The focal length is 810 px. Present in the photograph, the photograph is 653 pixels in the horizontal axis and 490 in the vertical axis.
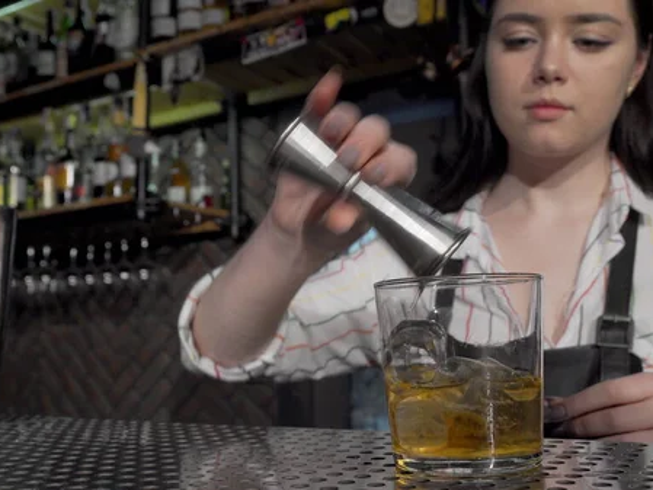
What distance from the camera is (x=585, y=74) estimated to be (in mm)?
1310

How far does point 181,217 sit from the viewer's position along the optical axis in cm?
283

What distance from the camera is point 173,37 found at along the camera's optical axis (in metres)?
2.88

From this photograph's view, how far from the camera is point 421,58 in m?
2.37

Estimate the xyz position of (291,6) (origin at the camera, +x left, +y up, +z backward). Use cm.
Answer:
(10, 72, -243)

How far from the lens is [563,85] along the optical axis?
129 centimetres

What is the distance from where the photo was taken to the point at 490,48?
1.41 m

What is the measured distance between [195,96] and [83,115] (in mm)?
460

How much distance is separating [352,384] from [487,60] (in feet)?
4.50

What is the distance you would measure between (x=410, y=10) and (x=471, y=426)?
1.83 metres

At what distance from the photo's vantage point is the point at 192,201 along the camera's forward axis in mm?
3038

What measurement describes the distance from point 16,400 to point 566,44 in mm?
3187

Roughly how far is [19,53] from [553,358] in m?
3.12

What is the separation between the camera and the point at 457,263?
1.44 meters

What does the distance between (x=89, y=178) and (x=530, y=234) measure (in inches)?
86.3

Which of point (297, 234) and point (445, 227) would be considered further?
point (297, 234)

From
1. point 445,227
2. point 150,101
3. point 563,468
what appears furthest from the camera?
point 150,101

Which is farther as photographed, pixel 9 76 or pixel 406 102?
pixel 9 76

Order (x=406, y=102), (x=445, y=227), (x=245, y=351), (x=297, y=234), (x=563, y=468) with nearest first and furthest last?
(x=563, y=468) < (x=445, y=227) < (x=297, y=234) < (x=245, y=351) < (x=406, y=102)

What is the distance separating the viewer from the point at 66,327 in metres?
3.59

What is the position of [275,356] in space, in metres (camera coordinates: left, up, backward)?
(0.09, -0.19, -1.40)

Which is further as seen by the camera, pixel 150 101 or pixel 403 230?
pixel 150 101

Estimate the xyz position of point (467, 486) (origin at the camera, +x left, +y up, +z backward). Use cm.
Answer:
(-9, -15, -50)
